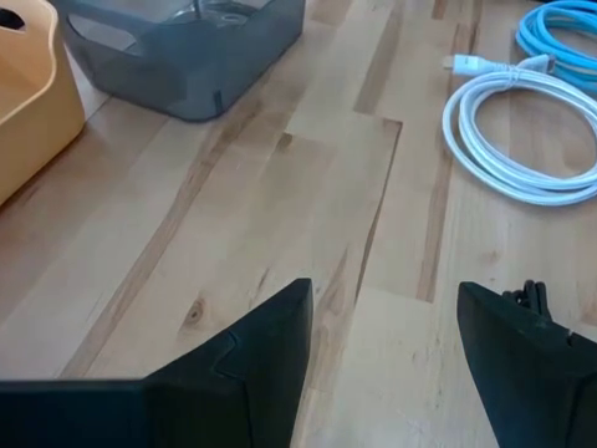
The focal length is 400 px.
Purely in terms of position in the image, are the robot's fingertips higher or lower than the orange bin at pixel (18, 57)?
lower

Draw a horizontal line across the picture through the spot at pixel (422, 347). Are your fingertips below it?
no

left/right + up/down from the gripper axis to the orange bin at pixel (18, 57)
0.250 m to the left, 0.072 m up

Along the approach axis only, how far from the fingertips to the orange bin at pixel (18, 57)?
0.214 m

